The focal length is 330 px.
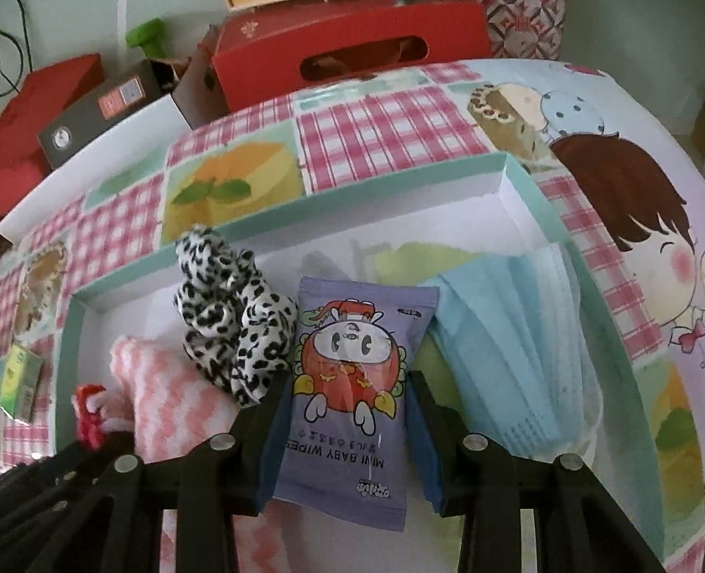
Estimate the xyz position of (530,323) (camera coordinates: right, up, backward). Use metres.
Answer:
(0.068, -0.014, -0.114)

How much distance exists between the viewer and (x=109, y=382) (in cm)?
16.2

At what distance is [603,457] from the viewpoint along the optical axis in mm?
102

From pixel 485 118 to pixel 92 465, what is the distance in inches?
12.57

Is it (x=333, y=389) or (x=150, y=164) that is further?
(x=150, y=164)

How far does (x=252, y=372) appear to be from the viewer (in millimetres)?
117

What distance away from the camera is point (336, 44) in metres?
0.30

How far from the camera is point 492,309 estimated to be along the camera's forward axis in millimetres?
121

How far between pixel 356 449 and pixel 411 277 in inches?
3.40

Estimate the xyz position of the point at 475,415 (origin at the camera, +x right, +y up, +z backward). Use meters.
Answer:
(0.042, -0.044, -0.102)

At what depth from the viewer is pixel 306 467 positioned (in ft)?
0.34

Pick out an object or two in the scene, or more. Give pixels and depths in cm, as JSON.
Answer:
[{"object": "purple mini baby wipes pack", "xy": [354, 387], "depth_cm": 11.3}, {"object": "scrunchie", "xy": [230, 317], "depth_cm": 13.6}, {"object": "blue face mask", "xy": [510, 343], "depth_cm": 10.9}, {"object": "cloth", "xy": [165, 387], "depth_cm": 12.4}, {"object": "box", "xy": [527, 190], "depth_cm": 15.0}]

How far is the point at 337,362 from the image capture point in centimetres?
11.8

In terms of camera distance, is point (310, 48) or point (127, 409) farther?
point (310, 48)

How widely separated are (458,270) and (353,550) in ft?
0.42

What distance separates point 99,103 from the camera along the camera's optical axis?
25.0 centimetres

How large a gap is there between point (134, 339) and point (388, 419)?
0.445 feet
